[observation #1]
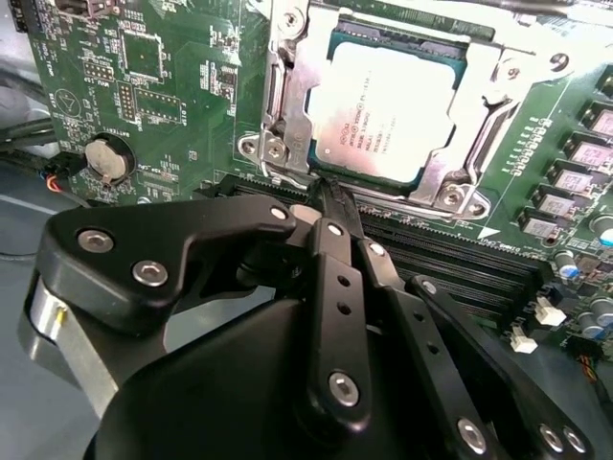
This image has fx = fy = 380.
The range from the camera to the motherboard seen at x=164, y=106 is 15.6 centimeters.
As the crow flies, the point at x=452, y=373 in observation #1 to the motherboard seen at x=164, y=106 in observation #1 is 14.2 centimeters.
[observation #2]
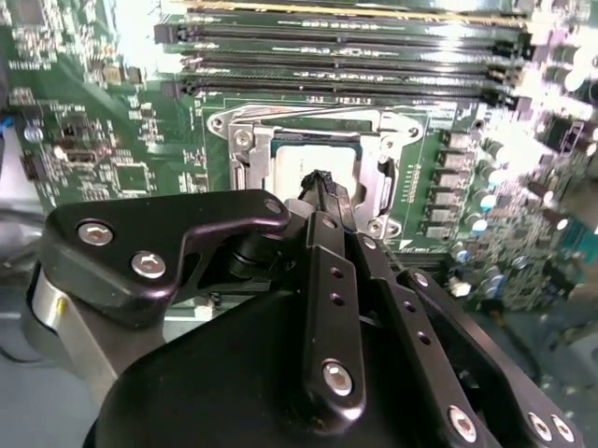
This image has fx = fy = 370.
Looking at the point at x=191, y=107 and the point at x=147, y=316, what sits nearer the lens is the point at x=147, y=316.
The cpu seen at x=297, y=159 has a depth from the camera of 17.8 centimeters.
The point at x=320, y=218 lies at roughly 12.4 centimeters from the camera.
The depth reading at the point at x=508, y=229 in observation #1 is 15.2 centimeters.
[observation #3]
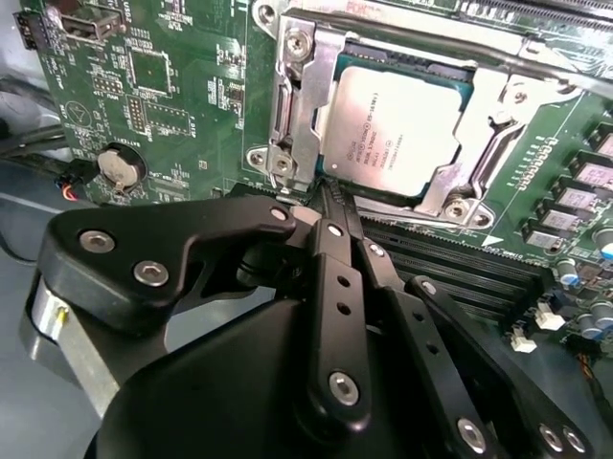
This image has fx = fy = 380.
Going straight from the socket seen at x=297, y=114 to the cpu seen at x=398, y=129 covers 3.6 centimeters.
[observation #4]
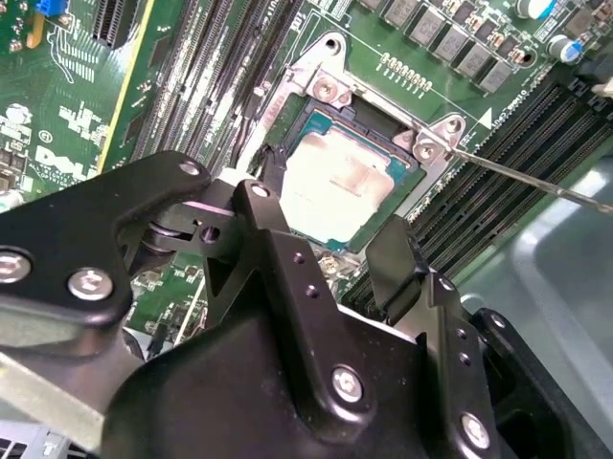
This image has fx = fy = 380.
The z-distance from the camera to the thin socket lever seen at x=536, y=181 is 11.1 centimeters.
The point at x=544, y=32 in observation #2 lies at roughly 14.5 centimeters from the camera.
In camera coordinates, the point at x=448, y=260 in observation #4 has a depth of 18.6 centimeters.
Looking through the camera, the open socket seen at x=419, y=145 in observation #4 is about 14.6 centimeters away.
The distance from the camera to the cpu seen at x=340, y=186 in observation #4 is 15.7 centimeters.
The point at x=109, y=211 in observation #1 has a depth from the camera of 8.3 centimeters.
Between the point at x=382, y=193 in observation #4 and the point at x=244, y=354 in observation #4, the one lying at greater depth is the point at x=382, y=193 in observation #4.
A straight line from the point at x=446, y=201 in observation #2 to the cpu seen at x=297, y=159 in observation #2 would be 8.2 centimeters long.
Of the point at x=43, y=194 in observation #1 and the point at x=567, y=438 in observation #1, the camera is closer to the point at x=567, y=438 in observation #1.
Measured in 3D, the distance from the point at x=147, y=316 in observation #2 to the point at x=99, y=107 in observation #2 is 13.7 centimeters.
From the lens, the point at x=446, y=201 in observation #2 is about 19.3 centimeters away.
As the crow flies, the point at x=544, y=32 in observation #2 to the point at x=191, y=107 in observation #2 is 15.2 centimeters.
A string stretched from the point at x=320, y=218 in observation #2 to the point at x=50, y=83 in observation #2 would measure 14.0 centimeters.
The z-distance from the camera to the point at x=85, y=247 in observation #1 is 7.2 centimeters.
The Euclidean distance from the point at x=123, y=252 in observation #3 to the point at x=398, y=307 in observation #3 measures 6.5 centimeters.
